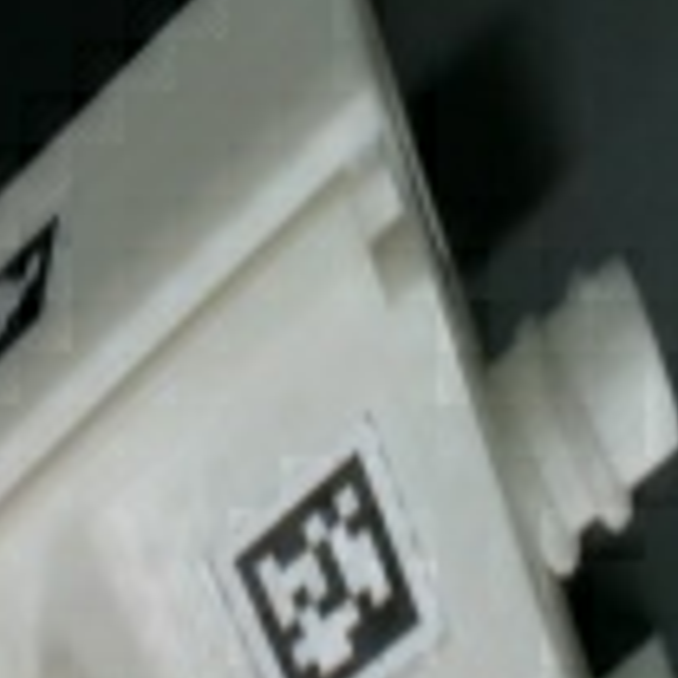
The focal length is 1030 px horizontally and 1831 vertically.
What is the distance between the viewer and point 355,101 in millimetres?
126

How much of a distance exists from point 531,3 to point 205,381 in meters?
0.083

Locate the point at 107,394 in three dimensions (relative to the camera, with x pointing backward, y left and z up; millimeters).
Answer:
(-136, 31, -4)

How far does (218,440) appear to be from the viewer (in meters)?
0.137

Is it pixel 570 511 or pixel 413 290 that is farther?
pixel 570 511

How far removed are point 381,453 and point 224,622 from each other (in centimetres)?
2.6

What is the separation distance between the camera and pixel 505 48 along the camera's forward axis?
0.619ft

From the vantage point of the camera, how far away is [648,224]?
202mm

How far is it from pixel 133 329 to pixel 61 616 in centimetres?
2.7

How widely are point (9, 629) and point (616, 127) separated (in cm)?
12.0

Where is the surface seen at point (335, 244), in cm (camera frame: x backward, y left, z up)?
(-13.1, 0.0, 0.7)

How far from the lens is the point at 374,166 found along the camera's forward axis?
0.131m

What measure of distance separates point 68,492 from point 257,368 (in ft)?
0.090

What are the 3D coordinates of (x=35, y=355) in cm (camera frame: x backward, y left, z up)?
(-14.4, 4.3, -0.1)

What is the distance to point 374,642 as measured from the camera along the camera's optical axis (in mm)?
150

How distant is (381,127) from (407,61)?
60 mm

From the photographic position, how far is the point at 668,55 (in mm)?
193

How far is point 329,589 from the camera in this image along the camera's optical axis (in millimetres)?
147

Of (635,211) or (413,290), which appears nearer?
(413,290)

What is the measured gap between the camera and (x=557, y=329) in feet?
0.564
